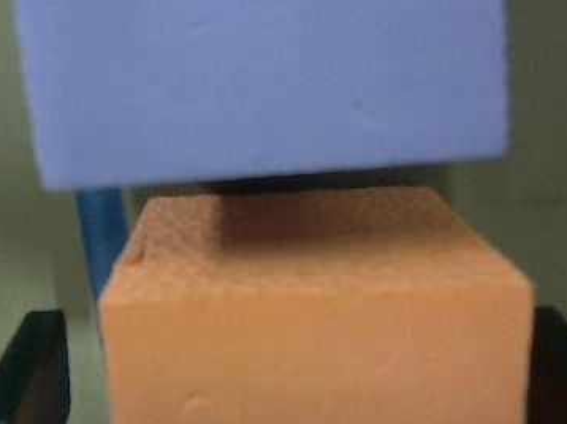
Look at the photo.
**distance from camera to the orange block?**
10.0 cm

